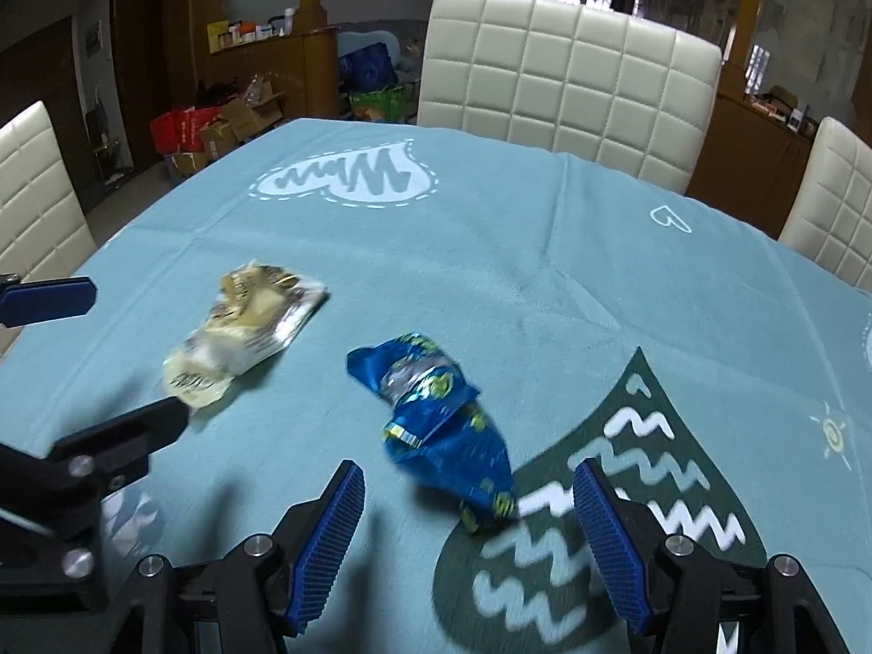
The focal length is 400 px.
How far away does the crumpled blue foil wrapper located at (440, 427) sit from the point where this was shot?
11.8 cm
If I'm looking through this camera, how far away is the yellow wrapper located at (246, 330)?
15.3 cm
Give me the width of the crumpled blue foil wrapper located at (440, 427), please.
3.3 cm
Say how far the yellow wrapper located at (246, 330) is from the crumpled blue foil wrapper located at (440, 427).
10.2 cm
